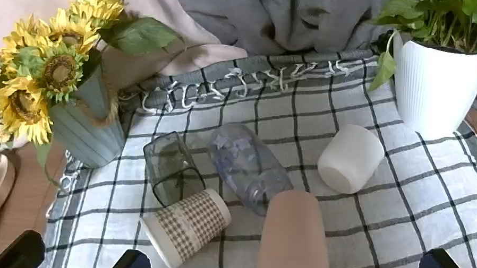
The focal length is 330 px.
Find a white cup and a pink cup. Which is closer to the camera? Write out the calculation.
White cup: at (351, 157), depth ≈ 37.4 cm
Pink cup: at (294, 248), depth ≈ 29.8 cm
Depths: 29.8 < 37.4
Closer: pink cup
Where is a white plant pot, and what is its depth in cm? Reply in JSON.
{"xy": [441, 88], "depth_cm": 37.7}
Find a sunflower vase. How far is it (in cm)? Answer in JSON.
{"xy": [87, 118], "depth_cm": 42.1}
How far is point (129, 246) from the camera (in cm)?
39.0
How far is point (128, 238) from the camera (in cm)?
40.0
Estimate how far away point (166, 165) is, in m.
0.426
